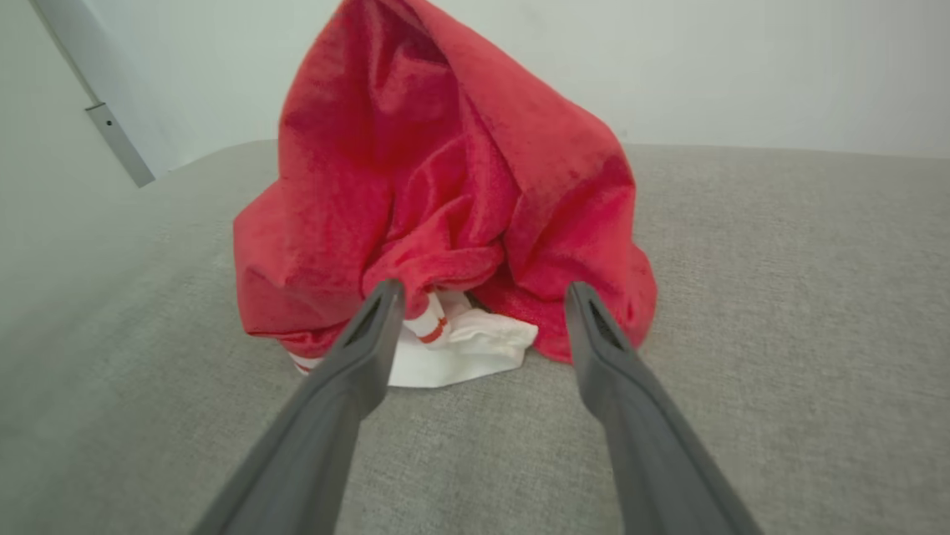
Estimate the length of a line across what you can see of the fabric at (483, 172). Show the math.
Real span: about 14.5 cm
Opposite edges: (280, 170), (631, 175)
Span in pixels = sqrt((631 - 280)^2 + (175 - 170)^2) = 351 px
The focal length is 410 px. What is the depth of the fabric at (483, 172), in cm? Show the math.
Distance = focal length * real span / span in pixels = 410 * 14.5 / 351 = 16.9 cm
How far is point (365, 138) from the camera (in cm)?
17.3
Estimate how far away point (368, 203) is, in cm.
17.9
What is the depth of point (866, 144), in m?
0.51
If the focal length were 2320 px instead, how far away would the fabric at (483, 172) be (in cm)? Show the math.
Distance = focal length * real span / span in pixels = 2320 * 14.5 / 351 = 95.8 cm
